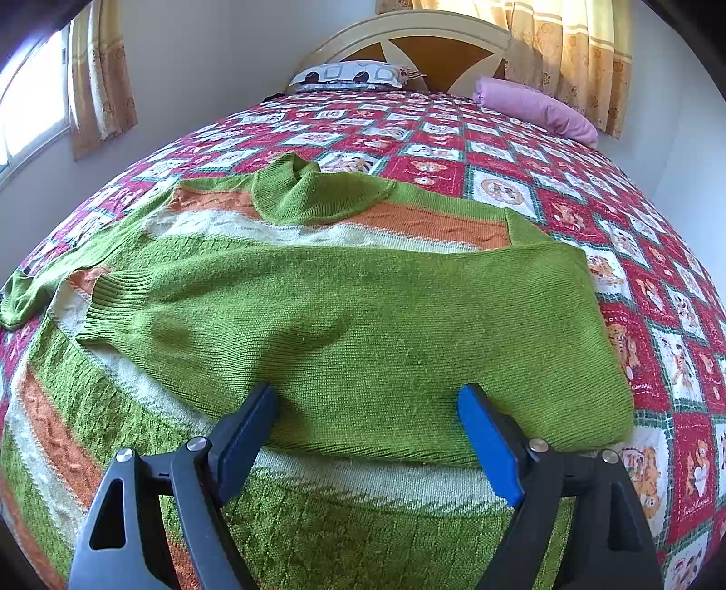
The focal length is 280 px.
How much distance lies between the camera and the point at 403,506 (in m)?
0.079

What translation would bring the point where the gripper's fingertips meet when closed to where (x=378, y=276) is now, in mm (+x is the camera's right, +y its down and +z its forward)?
(5, -55, 14)

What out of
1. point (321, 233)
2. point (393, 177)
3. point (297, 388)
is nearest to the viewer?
point (297, 388)

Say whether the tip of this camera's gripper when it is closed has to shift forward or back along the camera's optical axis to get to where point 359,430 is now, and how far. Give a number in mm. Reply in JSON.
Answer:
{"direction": "back", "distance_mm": 32}

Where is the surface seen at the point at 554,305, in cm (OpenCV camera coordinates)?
(10.7, -0.4, 13.2)

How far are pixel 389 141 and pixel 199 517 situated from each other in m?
0.454

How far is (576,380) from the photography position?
10.1cm

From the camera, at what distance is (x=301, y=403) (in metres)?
0.104

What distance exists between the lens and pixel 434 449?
9.1 cm

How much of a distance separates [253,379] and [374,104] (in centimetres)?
85.7

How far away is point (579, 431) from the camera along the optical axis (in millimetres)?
86

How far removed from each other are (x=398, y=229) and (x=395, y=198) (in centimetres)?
4.7

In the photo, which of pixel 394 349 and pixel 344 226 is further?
pixel 344 226

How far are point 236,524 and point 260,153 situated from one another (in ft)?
1.370

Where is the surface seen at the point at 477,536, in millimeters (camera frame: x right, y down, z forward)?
(39, 79, 68)

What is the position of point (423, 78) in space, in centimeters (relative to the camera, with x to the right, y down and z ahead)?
(31.8, -129.4, 111.4)

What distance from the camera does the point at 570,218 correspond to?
24.4cm

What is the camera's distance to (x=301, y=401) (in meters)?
0.105

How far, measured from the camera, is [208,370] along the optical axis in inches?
4.39

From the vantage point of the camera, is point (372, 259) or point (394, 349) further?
point (372, 259)

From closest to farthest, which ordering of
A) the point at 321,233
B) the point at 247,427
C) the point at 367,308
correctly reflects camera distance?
the point at 247,427 < the point at 367,308 < the point at 321,233

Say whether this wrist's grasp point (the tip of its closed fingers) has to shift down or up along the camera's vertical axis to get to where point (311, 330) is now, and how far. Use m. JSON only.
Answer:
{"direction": "up", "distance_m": 0.029}

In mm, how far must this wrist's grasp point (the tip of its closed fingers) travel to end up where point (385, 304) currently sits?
41

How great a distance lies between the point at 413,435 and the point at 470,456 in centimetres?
2.4

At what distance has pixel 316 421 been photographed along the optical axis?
100 millimetres

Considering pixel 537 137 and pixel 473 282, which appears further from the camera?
pixel 537 137

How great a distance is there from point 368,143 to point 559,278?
12.92 inches
